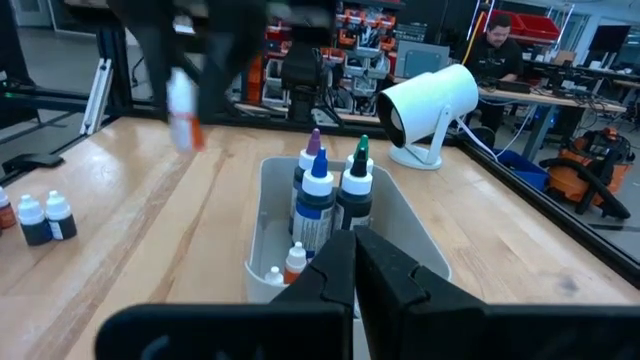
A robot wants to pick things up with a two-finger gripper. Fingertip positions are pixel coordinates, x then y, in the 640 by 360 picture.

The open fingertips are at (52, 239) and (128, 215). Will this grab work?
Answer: No

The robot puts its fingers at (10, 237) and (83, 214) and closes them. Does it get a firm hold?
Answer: Yes

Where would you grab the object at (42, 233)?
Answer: [[11, 235], [81, 215]]

